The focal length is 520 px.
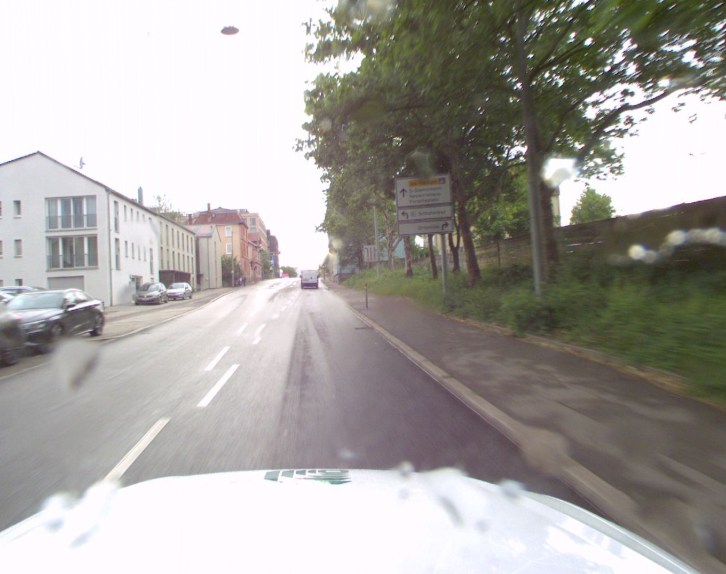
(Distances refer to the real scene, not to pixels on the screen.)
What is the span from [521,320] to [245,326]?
856cm

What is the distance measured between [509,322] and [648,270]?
14.4ft

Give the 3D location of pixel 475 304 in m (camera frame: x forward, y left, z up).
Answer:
(14.49, -2.92, -0.46)

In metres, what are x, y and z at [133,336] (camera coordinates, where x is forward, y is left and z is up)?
(13.50, 6.33, -1.34)

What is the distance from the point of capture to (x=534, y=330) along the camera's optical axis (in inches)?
434

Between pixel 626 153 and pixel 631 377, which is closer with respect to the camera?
pixel 631 377

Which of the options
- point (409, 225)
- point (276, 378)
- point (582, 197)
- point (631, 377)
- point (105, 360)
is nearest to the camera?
point (631, 377)

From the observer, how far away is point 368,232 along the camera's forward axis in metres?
52.5

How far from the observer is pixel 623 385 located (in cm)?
647

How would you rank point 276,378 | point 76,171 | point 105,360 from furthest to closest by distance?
point 76,171 > point 105,360 > point 276,378

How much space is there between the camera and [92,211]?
34.0m

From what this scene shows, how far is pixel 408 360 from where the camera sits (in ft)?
31.3

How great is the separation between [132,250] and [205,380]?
3586 centimetres

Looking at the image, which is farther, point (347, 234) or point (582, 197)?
point (582, 197)

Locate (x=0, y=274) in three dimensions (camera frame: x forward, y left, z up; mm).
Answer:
(32949, 25234, 875)

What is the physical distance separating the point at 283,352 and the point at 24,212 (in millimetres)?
32070

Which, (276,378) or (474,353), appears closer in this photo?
(276,378)

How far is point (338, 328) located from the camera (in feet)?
49.9

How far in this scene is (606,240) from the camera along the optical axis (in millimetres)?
15512

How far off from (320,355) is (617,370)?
16.3 feet

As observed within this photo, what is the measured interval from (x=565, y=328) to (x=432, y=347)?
272 cm

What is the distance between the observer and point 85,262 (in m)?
33.8

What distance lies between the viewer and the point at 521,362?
8.18 metres
